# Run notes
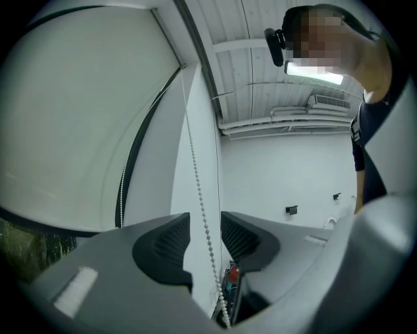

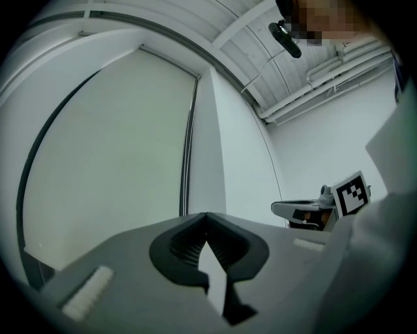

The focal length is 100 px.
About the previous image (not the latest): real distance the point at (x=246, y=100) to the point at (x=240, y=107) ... 19.5 cm
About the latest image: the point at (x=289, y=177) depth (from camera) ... 125.1 cm
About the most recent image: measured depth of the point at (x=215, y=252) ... 8.8 cm
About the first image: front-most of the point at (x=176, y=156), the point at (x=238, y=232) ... the point at (x=238, y=232)
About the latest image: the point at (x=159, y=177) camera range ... 41.6 cm
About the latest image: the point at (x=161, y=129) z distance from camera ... 49.4 cm
